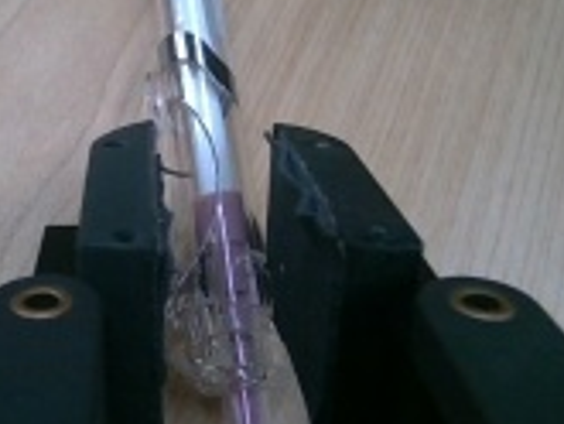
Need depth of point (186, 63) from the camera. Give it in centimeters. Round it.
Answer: Looks like 11 cm.
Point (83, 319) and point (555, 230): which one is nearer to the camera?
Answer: Point (83, 319) is nearer.
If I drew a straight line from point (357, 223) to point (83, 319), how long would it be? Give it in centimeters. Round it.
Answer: It comes to 3 cm.
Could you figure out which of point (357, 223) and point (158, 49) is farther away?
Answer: That would be point (158, 49).
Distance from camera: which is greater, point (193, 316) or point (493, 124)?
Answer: It's point (493, 124).
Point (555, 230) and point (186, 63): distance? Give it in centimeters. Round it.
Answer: Roughly 7 cm.
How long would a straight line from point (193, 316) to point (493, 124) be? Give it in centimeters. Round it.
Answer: It's about 7 cm.
